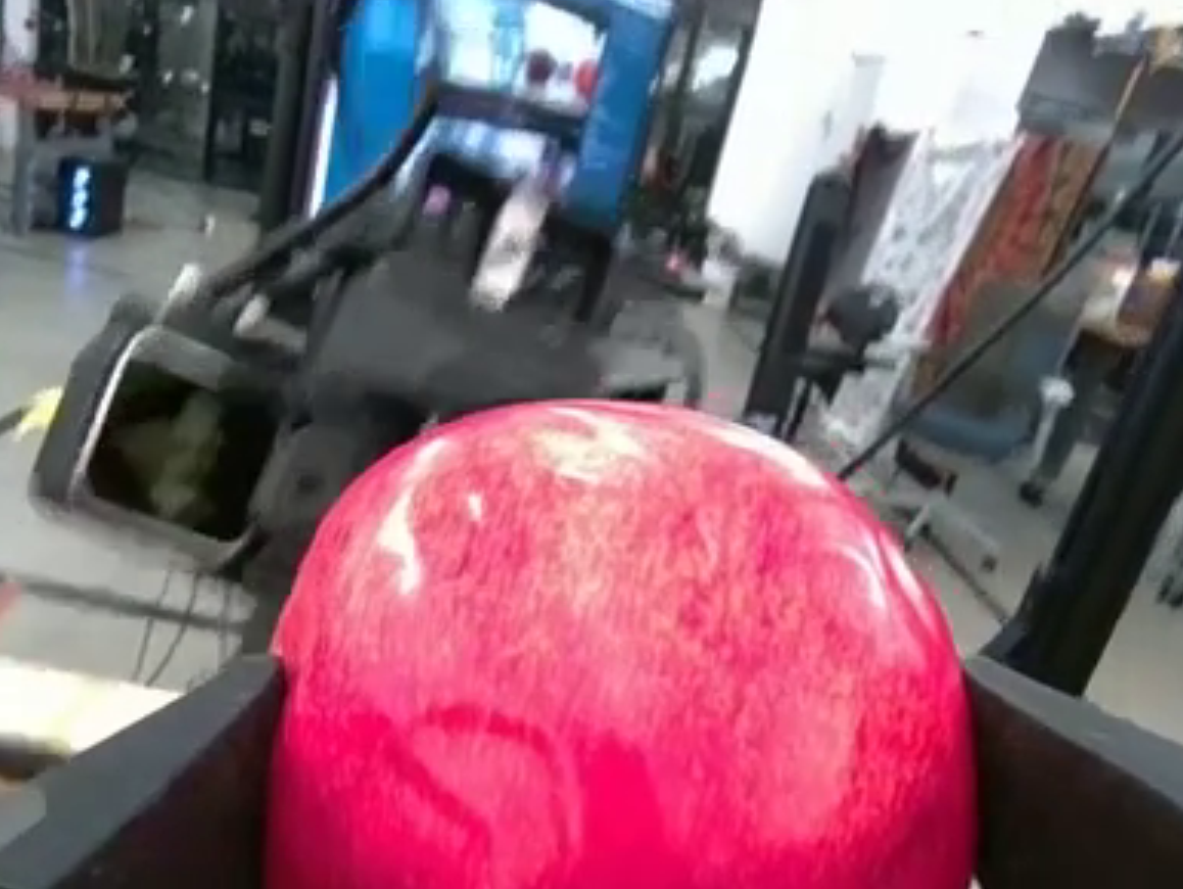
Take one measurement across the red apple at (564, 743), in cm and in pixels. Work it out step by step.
True span ≈ 6.5 cm
Opposite edges: (280, 743), (969, 743)
Span in the image = 969 - 280 = 689 px
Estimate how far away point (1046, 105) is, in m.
4.374
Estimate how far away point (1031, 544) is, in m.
4.415
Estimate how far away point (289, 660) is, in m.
0.098
